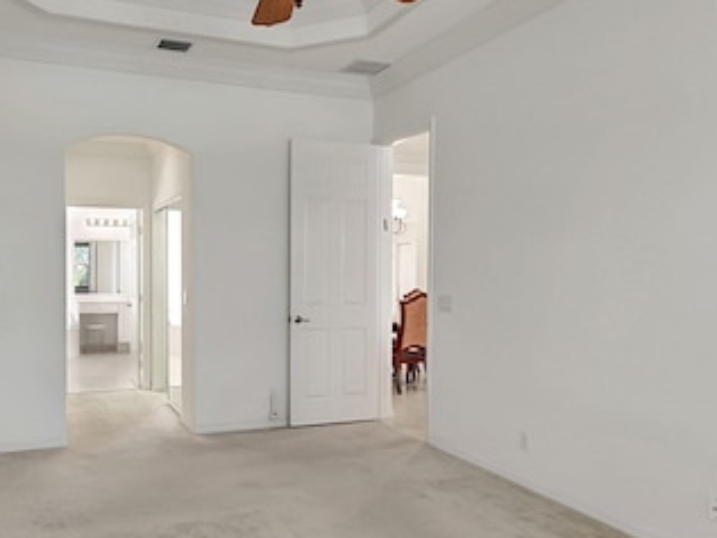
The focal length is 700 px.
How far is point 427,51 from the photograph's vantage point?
5073 millimetres

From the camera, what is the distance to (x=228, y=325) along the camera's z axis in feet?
18.3

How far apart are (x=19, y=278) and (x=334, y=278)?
2.45 m

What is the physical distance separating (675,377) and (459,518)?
1312 mm

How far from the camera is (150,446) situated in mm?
5105

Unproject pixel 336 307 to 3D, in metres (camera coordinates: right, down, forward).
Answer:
(-0.20, 0.32, 5.89)

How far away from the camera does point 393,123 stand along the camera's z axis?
585 cm

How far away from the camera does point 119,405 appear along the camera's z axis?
652 centimetres

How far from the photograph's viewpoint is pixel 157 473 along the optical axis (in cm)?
447

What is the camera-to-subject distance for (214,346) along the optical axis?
5526 mm

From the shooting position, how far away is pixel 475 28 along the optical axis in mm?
4590

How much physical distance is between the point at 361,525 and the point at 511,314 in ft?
5.37

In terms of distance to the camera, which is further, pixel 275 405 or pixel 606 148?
pixel 275 405

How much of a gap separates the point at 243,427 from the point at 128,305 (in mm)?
6234

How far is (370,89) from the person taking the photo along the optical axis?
19.8 ft

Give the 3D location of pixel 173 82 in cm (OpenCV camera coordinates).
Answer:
(-146, -146, 534)

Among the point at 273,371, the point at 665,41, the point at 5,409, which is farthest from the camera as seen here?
the point at 273,371

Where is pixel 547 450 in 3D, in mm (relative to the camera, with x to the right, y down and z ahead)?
(1082, 1048, 4233)

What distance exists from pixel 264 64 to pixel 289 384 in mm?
2587

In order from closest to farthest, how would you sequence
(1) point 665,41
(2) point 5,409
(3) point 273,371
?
1. (1) point 665,41
2. (2) point 5,409
3. (3) point 273,371

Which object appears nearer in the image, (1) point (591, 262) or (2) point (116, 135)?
(1) point (591, 262)

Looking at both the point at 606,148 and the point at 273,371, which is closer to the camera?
the point at 606,148

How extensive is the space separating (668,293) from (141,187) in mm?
5447
